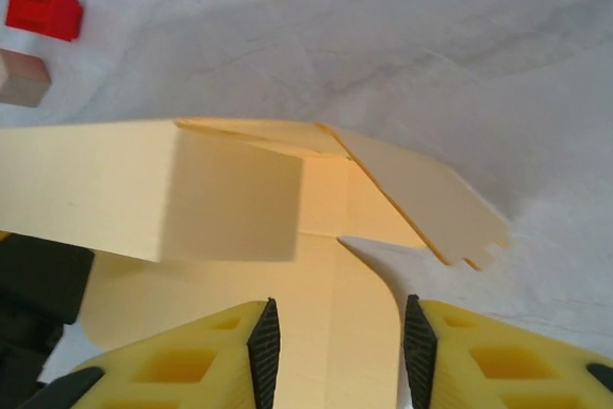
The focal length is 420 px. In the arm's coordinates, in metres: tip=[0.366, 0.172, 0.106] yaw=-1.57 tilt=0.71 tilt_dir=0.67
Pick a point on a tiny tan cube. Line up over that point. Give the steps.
Tiny tan cube: at (23, 75)
Spot straight below the gripper: (447, 260)
Error right in the picture ≈ -0.312 m
Error up in the picture ≈ 0.122 m
Picture right, in the arm's axes = (cos(yaw), sin(yaw)) = (cos(-1.57), sin(-1.57)) = (0.001, -1.000)
Picture up, in the arm's axes = (-sin(yaw), cos(yaw)) = (1.000, 0.001)
Move = error right × picture right + error up × picture up = -0.312 × (0.001, -1.000) + 0.122 × (1.000, 0.001) = (0.122, 0.312) m
New position = tip + move = (0.366, 0.172) + (0.122, 0.312) = (0.488, 0.484) m
Length of the move = √(0.122² + 0.312²) = 0.335 m
Lined up already (within 0.02 m)? 0.335 ≥ 0.02, so no
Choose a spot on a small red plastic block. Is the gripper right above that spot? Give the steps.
Small red plastic block: at (47, 13)
Spot straight below the gripper: (447, 260)
Error right in the picture ≈ -0.273 m
Error up in the picture ≈ 0.160 m
Picture right, in the arm's axes = (cos(yaw), sin(yaw)) = (cos(-1.57), sin(-1.57)) = (0.001, -1.000)
Picture up, in the arm's axes = (-sin(yaw), cos(yaw)) = (1.000, 0.001)
Move = error right × picture right + error up × picture up = -0.273 × (0.001, -1.000) + 0.160 × (1.000, 0.001) = (0.160, 0.273) m
New position = tip + move = (0.366, 0.172) + (0.160, 0.273) = (0.526, 0.445) m
Length of the move = √(0.160² + 0.273²) = 0.316 m
Lined up (within 0.02 m)? 0.316 ≥ 0.02, so no
